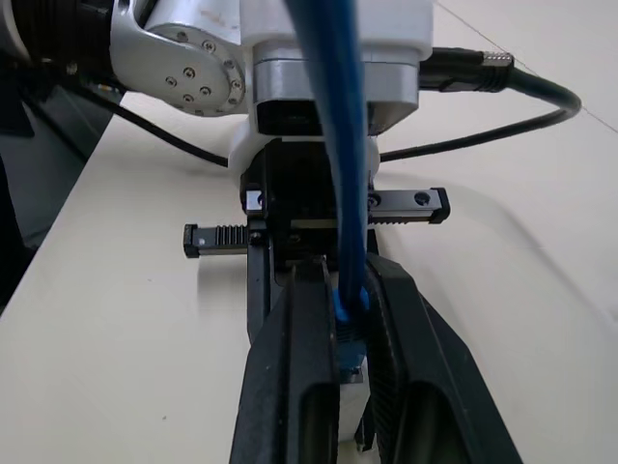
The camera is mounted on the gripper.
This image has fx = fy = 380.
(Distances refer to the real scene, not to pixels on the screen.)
How far is point (383, 40) located from point (398, 36)?
approximately 3 millimeters

I need the actual distance from point (460, 303) to point (126, 178), not the on-screen one.
approximately 202 millimeters

Please tell me the depth of point (126, 178) as seen from the camera.
approximately 232 millimeters

